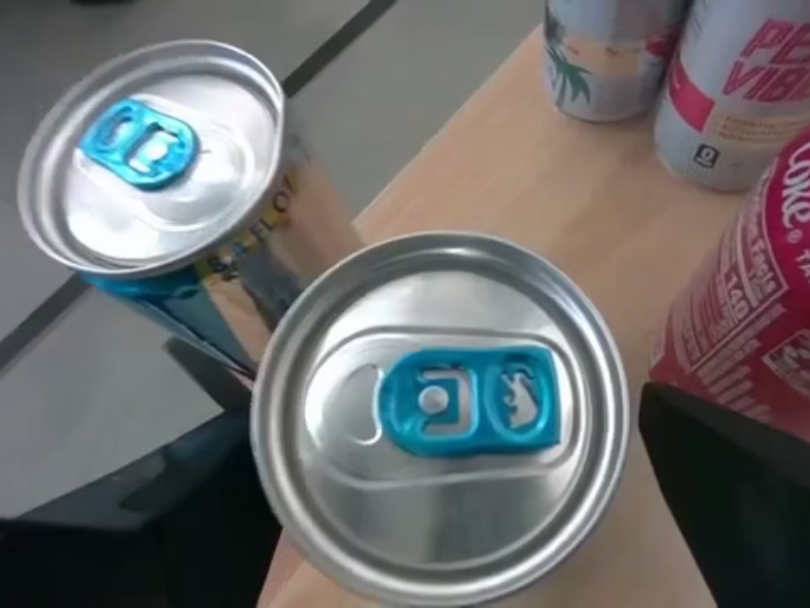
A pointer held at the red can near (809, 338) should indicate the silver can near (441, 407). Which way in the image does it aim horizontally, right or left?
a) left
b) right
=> a
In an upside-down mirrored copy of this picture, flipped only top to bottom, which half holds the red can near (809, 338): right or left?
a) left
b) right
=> b
